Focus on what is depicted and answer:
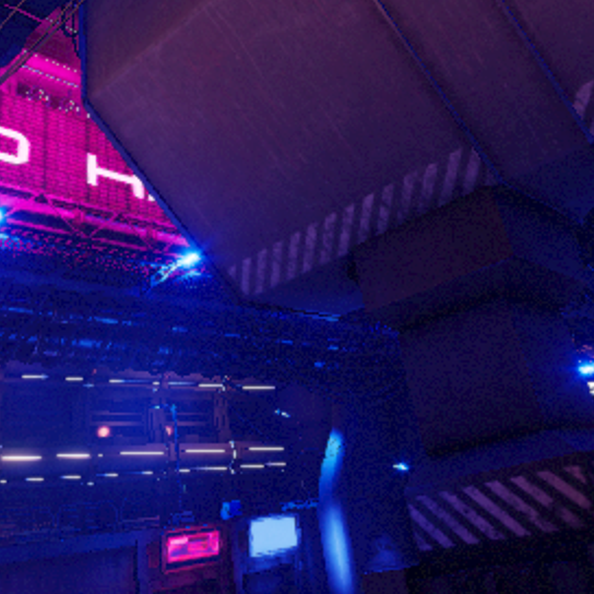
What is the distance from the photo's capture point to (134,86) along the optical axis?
38.9ft

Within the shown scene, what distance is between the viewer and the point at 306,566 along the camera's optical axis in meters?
39.5

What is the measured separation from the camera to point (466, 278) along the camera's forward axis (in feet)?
35.5

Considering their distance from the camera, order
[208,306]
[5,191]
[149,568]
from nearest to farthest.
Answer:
[208,306], [149,568], [5,191]

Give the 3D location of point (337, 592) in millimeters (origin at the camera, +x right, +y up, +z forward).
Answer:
(1932, -13849, 38629)

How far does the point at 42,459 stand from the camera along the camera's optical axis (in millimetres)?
35498

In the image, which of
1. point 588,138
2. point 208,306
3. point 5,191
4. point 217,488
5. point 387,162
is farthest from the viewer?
point 217,488

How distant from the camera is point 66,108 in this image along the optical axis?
140 ft

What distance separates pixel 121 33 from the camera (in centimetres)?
1198

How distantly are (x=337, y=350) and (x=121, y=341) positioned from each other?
1258 centimetres

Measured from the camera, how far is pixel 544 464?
9.82 metres

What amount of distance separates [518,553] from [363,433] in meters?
33.9

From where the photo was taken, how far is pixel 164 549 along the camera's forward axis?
3289cm

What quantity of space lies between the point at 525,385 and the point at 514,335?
696 millimetres

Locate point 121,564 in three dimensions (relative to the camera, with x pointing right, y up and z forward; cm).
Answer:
(-724, -1043, 3172)

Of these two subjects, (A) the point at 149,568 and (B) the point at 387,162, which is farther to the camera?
(A) the point at 149,568

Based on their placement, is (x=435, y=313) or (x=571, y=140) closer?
(x=571, y=140)

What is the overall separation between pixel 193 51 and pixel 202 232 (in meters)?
3.62

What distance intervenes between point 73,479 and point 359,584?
15234 mm

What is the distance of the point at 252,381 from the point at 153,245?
1164 centimetres

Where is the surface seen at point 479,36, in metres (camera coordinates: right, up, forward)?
(2.56, 3.66, 9.28)

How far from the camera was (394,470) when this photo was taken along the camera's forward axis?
44602 millimetres

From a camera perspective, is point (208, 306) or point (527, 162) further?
point (208, 306)
